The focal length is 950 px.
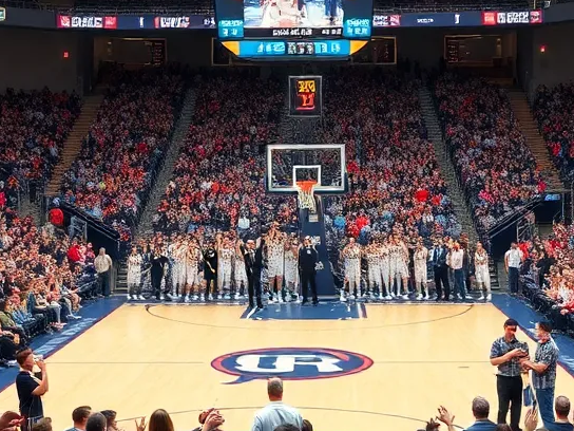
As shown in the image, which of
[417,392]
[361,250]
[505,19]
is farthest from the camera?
[505,19]

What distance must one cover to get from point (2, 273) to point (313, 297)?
7.86m

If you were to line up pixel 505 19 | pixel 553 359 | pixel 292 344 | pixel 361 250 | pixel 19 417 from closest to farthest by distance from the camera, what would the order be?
pixel 19 417
pixel 553 359
pixel 292 344
pixel 361 250
pixel 505 19

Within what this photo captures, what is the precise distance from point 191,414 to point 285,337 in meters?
6.39

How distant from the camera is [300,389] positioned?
51.5ft

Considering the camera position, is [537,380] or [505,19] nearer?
[537,380]

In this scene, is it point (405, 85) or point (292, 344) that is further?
point (405, 85)

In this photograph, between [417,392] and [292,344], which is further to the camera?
[292,344]

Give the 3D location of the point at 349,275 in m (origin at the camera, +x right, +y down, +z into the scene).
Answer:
(1.72, 1.61, 25.96)

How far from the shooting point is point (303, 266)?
24769 millimetres

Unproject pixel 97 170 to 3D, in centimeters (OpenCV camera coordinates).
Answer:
(-639, -153, 3202)

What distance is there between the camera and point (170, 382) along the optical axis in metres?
16.1

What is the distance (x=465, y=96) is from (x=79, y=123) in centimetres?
1506

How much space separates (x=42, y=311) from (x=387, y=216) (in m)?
11.5

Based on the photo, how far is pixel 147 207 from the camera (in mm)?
31171

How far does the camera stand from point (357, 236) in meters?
27.6

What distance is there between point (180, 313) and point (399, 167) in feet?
36.1

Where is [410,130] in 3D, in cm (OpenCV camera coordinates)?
(451, -310, 3425)

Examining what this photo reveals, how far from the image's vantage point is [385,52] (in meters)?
39.9

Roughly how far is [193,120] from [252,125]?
2590 mm

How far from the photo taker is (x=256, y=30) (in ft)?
74.7

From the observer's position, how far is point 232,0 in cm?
2291

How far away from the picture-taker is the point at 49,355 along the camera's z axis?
18613mm
